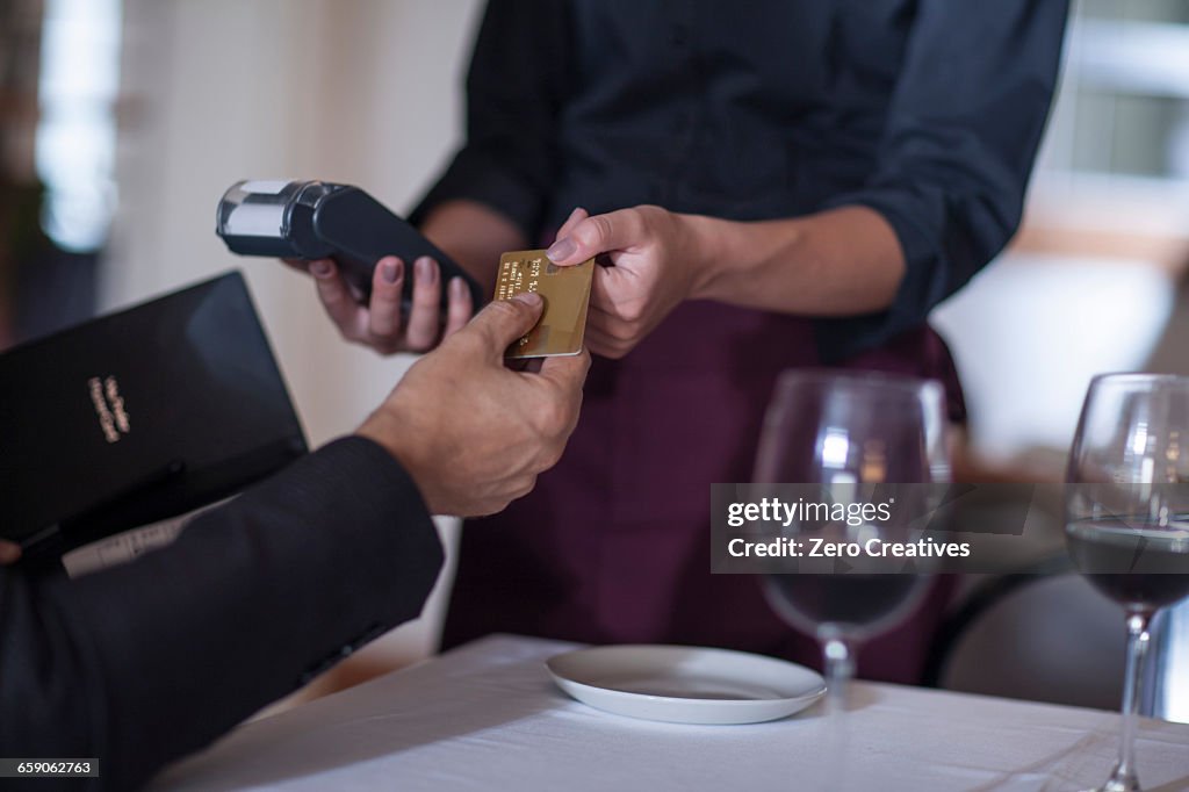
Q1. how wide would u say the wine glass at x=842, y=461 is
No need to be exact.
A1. 3in

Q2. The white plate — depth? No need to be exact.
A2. 46in

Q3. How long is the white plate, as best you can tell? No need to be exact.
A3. 7in

